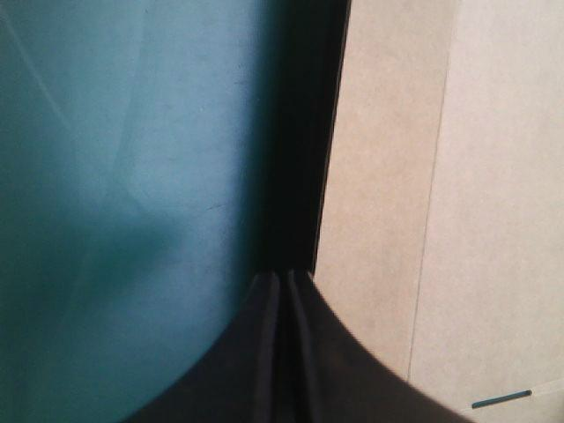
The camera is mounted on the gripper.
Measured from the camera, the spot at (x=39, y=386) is 16 centimetres away.
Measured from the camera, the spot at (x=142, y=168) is 17 centimetres away.
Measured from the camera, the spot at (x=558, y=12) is 28 centimetres away.
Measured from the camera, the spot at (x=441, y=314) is 25 centimetres away.
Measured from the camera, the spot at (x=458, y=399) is 26 centimetres away.
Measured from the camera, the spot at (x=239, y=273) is 19 centimetres away.
